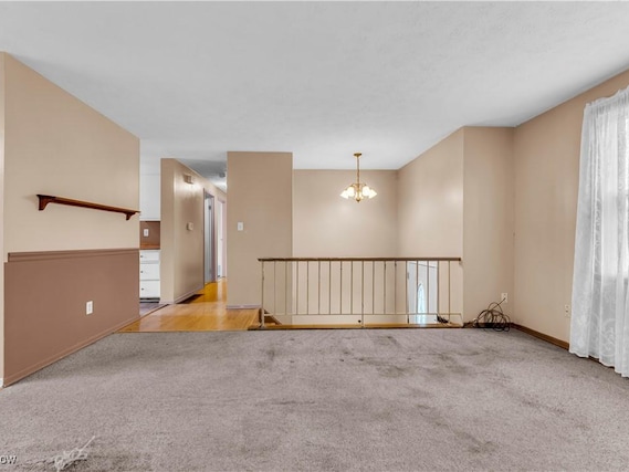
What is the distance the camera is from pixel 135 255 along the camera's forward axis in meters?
4.45

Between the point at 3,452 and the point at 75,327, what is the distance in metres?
1.76

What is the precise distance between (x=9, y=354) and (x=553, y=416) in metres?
4.03

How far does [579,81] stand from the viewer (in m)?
3.07

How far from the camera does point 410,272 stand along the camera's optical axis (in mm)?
6650

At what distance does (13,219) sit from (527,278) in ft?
17.7

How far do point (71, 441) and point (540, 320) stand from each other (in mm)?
4561

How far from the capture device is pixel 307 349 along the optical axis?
3.41m

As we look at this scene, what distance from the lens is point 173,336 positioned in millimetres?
3842

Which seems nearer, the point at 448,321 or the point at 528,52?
the point at 528,52

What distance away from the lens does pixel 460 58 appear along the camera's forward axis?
2.63m

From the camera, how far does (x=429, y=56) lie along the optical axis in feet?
8.56

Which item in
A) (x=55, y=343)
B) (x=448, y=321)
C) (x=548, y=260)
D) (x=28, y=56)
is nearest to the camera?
(x=28, y=56)

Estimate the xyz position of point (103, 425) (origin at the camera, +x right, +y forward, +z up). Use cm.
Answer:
(-133, 199, -119)

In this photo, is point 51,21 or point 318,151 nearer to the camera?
point 51,21

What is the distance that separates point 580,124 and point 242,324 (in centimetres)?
450

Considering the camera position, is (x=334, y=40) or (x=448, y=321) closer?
(x=334, y=40)

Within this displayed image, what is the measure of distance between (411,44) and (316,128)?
2.01 metres

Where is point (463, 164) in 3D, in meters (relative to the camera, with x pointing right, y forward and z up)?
(1.97, 4.31, 0.95)

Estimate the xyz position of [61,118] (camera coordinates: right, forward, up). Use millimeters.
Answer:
(-2462, 3081, 1139)

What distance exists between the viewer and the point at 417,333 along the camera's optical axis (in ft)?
13.2

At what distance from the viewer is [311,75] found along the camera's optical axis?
9.47 feet

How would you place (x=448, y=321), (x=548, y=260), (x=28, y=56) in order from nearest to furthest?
(x=28, y=56), (x=548, y=260), (x=448, y=321)
